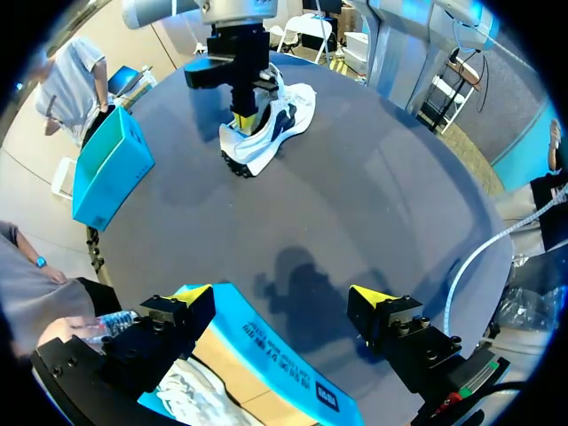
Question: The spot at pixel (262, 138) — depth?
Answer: Around 32.3 cm.

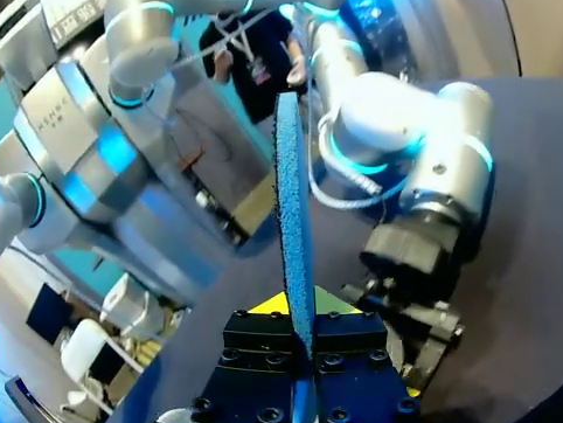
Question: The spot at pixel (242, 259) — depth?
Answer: Around 48.0 cm.

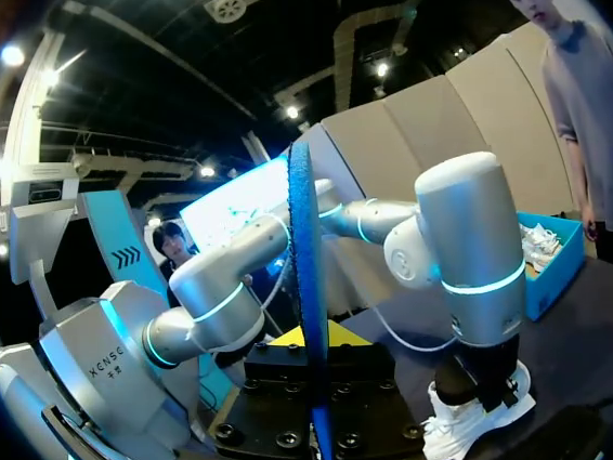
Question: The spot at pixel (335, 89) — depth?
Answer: Around 467.8 cm.

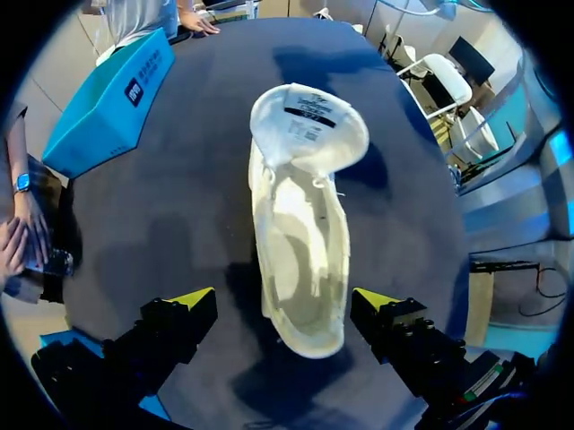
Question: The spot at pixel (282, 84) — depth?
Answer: Around 31.0 cm.

